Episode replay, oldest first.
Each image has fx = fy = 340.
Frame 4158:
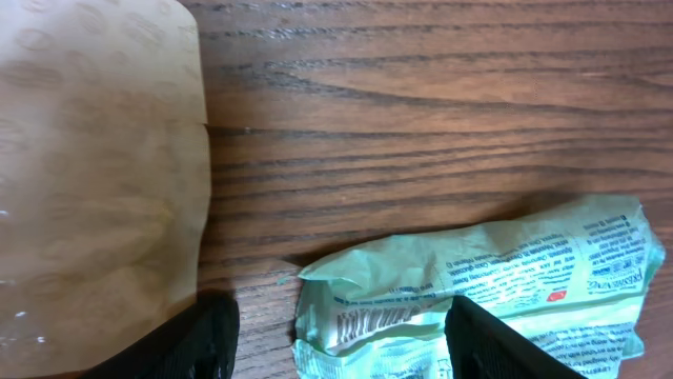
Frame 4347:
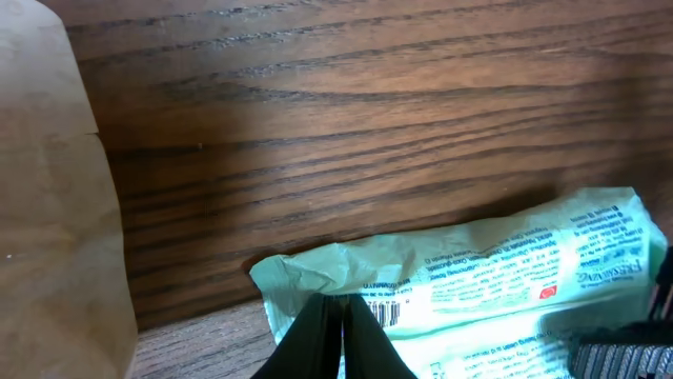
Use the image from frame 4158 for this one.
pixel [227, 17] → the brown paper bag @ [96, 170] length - 4.6 cm
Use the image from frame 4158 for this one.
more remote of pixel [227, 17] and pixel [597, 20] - Pixel [597, 20]
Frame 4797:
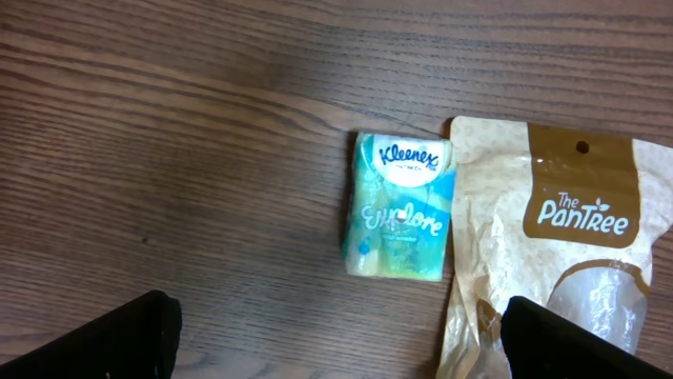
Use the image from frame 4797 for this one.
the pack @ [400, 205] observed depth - 17.2 cm
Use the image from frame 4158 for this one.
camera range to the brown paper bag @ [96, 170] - 7.7 cm
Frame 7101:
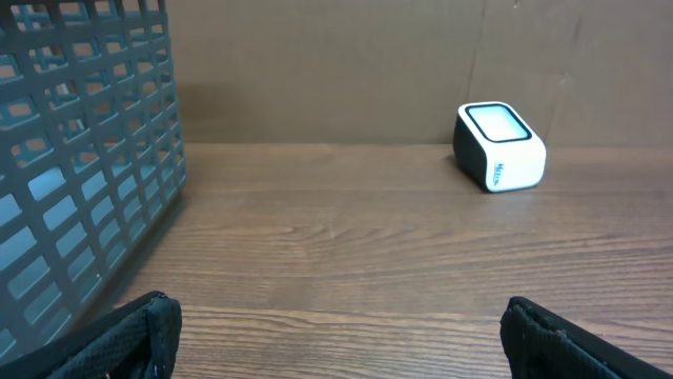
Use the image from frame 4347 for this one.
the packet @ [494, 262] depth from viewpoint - 9.8 cm
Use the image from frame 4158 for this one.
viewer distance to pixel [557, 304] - 10.8 cm
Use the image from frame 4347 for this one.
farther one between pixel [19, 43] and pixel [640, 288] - Pixel [640, 288]
